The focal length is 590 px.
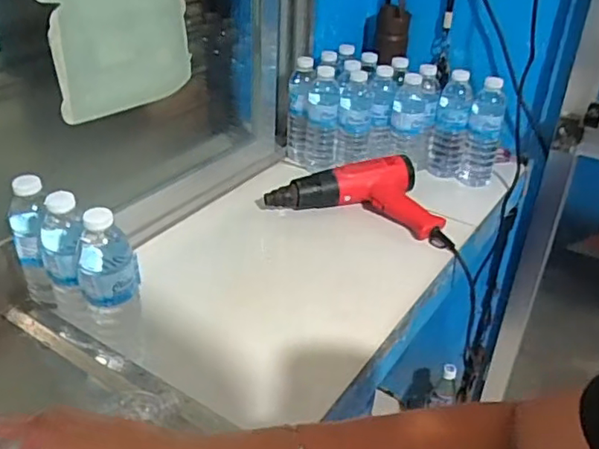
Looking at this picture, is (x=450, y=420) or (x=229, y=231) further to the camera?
(x=229, y=231)

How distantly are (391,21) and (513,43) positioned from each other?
0.237m

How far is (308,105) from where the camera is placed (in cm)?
109.6

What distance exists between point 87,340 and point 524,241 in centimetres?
93.7

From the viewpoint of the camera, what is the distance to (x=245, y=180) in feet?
3.638

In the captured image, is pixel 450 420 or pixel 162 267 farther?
pixel 162 267

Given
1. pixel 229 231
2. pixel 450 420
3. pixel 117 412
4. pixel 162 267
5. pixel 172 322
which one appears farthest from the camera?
pixel 229 231

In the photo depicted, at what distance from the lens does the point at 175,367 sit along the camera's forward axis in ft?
2.266

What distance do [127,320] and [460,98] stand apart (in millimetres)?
713

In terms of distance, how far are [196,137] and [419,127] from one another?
47.4 cm

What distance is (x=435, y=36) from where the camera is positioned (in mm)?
1182

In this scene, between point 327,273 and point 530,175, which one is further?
point 530,175

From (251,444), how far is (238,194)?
2.347ft

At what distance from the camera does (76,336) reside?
2.365ft

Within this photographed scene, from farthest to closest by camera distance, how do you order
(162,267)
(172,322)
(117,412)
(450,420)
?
(162,267) > (172,322) > (117,412) > (450,420)

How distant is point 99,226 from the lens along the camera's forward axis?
62.8 cm

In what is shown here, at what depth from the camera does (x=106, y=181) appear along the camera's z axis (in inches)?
42.92

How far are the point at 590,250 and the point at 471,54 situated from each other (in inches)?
61.15

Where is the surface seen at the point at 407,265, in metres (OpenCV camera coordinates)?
(0.170, 0.064, 0.926)

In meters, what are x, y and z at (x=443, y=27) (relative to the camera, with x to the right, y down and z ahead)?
(0.286, -0.391, 1.162)

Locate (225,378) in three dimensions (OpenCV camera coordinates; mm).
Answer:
(-89, 185, 704)

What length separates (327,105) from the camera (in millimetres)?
1071

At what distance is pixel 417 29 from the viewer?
3.910ft
